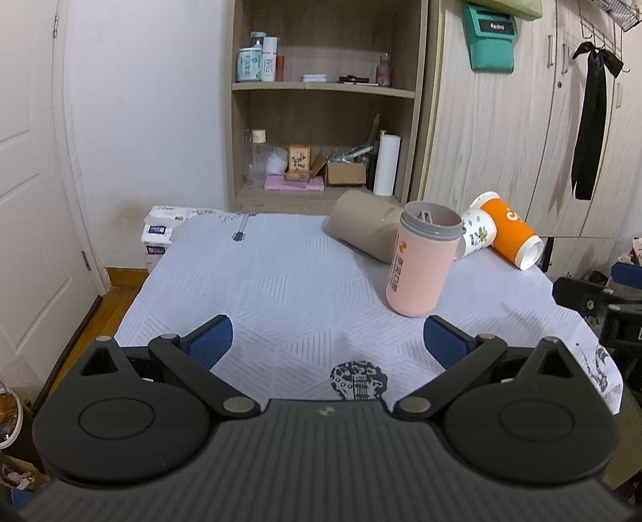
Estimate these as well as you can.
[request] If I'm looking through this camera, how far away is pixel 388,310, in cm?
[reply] 31.6
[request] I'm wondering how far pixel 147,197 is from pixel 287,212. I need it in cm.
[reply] 73.7
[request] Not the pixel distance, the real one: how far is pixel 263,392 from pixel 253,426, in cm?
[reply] 18.6
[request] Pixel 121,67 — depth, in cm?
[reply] 80.5
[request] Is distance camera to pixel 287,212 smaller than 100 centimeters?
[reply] Yes.
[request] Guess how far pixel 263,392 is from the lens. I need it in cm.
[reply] 21.7
